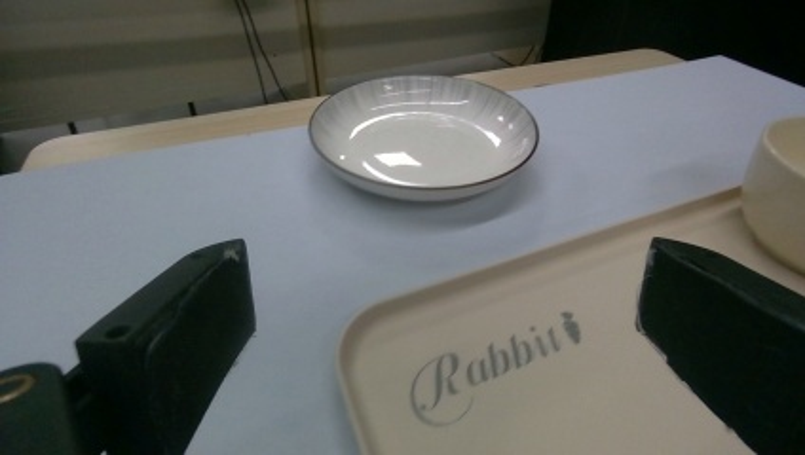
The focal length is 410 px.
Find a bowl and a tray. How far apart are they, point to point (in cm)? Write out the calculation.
Bowl: at (426, 137), depth ~ 36.1 cm
Tray: at (502, 363), depth ~ 20.8 cm
Offset in the image plane ~ 15.1 cm
Depth offset = 36.1 - 20.8 = 15.3 cm
Distance = sqrt(offset in the image plane**2 + depth offset**2) = sqrt(15.1**2 + 15.3**2) = 21.5 cm
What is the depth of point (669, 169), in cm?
34.3
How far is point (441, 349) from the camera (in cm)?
21.2
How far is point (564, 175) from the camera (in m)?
0.334
